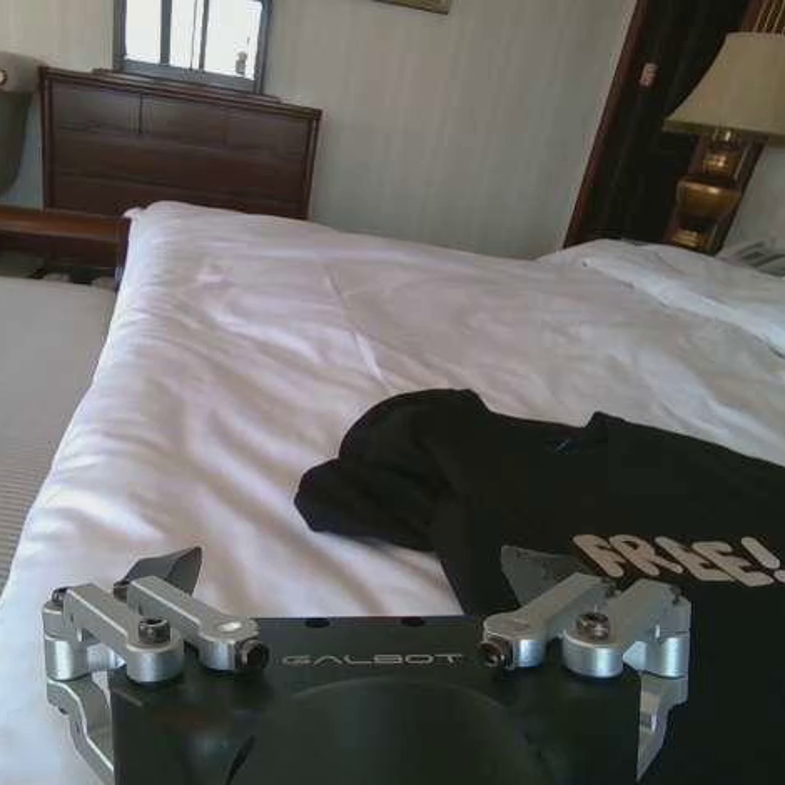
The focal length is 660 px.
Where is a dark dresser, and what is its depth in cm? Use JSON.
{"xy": [131, 142], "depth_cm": 276.1}
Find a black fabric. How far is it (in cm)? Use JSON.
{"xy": [450, 476], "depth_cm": 49.2}
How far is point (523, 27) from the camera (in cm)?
324.9
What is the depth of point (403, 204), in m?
3.52
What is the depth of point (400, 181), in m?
3.47
